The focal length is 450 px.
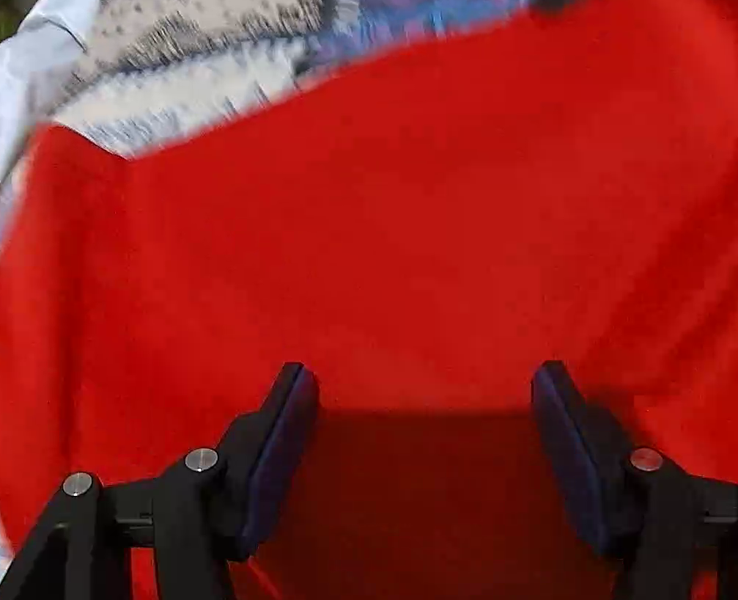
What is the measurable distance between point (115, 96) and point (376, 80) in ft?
0.616

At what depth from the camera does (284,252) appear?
0.475 ft

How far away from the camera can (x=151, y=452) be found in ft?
0.388

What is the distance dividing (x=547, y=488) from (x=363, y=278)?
8.0cm

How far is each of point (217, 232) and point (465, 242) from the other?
8.5 centimetres

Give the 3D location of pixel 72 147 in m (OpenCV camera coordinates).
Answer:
(-0.127, -0.059, 0.151)

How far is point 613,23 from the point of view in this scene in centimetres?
13.3

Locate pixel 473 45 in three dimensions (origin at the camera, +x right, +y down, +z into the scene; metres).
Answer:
(0.039, -0.099, 0.153)

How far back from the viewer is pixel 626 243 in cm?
11.6

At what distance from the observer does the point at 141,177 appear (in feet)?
0.548

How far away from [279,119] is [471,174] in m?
0.083

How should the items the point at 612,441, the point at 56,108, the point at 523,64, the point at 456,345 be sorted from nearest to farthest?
1. the point at 612,441
2. the point at 456,345
3. the point at 523,64
4. the point at 56,108

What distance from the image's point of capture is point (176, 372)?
132 mm

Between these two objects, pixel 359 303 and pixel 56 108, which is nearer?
pixel 359 303

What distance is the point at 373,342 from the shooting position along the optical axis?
12.8 centimetres

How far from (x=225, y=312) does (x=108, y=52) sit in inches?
10.47

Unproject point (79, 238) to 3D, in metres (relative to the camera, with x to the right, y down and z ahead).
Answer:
(-0.110, -0.020, 0.143)

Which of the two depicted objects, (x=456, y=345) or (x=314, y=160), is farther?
(x=314, y=160)

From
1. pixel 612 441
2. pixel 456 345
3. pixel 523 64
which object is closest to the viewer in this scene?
pixel 612 441

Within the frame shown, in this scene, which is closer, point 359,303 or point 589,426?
point 589,426

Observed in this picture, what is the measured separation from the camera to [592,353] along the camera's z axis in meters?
0.110

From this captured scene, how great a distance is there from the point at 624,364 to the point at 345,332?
7.9cm

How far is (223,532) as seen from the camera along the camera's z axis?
6.9cm
